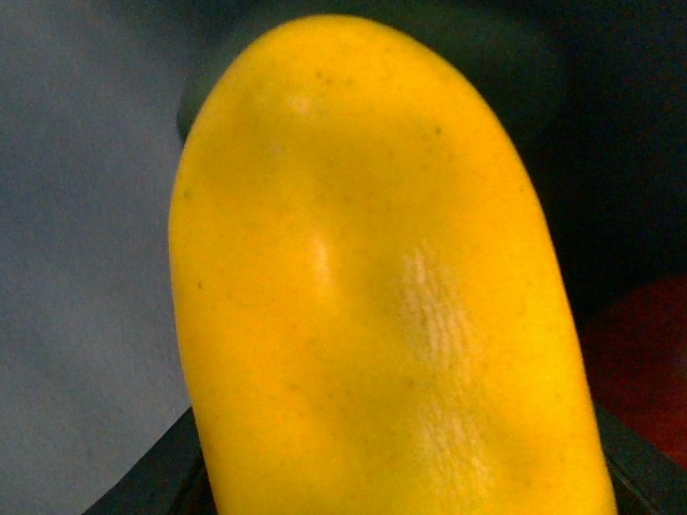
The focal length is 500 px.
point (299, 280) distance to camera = 6.2 cm
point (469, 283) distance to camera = 6.2 cm
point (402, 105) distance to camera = 6.3 cm
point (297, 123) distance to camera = 6.3 cm
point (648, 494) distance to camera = 6.8 cm
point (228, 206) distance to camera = 6.4 cm
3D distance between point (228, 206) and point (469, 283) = 3.2 cm
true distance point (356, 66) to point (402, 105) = 0.8 cm
